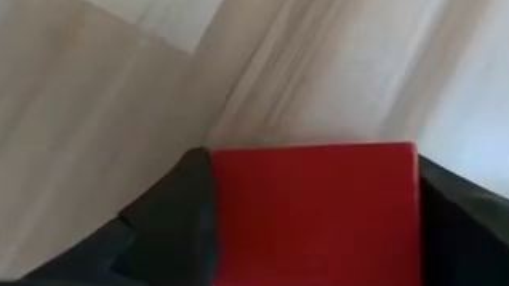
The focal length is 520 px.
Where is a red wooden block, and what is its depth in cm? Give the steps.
Location: (317, 203)
Edge pixels: (220, 238), (420, 233)
Span in pixels = sqrt((420 - 220)**2 + (238 - 233)**2) = 200 px
Physical span ~ 3.5 cm
Distance from the camera = focal length * physical span / span in pixels = 520 * 3.5 / 200 = 9.1 cm
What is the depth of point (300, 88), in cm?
10.5
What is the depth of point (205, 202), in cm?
8.8
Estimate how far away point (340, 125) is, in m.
0.104
